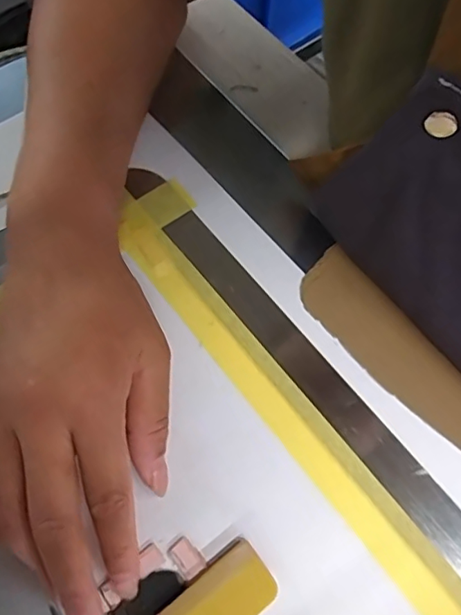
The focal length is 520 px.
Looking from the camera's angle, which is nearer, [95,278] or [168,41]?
[95,278]

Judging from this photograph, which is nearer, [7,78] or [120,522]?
[120,522]

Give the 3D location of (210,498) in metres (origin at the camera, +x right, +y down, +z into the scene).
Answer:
(-0.010, 0.089, 0.250)

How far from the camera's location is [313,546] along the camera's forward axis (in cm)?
24.3

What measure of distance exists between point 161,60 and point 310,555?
0.917 feet

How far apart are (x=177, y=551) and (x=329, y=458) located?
0.267ft

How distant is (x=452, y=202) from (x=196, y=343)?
137mm

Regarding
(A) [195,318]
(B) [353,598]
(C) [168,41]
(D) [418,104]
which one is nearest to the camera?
(D) [418,104]

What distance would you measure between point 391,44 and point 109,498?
0.223 metres

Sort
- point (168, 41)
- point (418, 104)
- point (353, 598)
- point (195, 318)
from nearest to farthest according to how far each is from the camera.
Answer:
point (418, 104) → point (353, 598) → point (195, 318) → point (168, 41)

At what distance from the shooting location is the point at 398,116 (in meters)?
0.213

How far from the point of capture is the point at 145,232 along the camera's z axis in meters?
0.295

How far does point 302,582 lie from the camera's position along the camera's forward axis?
23.6 cm

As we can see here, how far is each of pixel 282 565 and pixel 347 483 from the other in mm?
47

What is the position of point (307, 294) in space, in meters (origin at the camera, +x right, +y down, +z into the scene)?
(0.041, -0.007, 0.286)

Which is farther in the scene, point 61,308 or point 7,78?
point 7,78

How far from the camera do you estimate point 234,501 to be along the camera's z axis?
0.821 ft

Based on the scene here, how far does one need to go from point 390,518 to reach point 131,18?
0.291m

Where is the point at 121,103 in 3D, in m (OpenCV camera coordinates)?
(-0.061, -0.114, 0.283)

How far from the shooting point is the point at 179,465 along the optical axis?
254 mm

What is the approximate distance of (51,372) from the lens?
0.213 meters

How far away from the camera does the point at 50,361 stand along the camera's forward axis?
0.214m

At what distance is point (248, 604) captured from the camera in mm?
228
